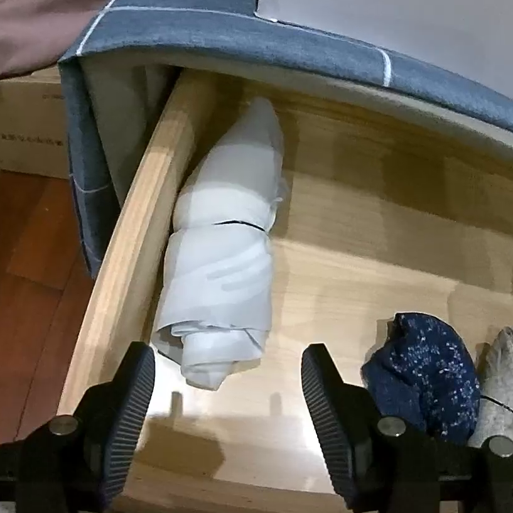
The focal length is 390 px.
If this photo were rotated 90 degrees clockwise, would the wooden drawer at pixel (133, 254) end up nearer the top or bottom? top
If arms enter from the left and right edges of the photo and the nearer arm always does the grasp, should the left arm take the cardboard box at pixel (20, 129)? yes
